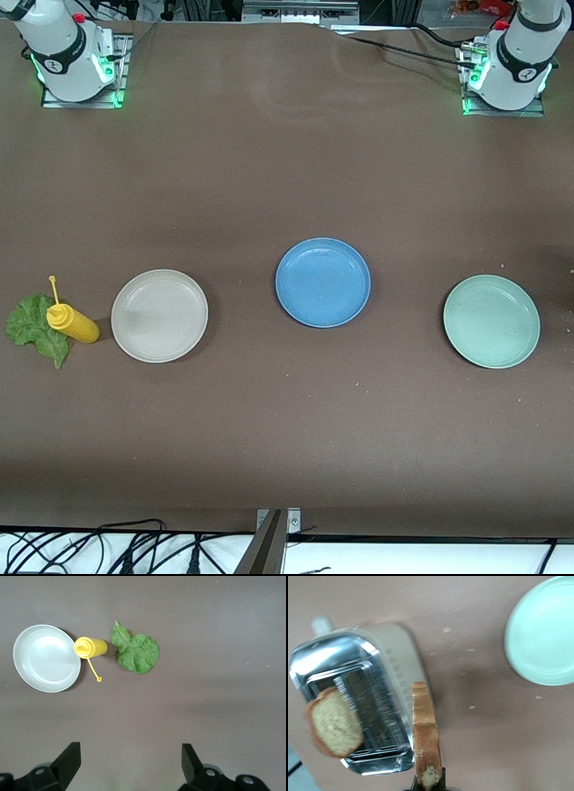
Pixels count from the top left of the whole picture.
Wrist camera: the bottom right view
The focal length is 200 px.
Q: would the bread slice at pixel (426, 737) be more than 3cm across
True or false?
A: False.
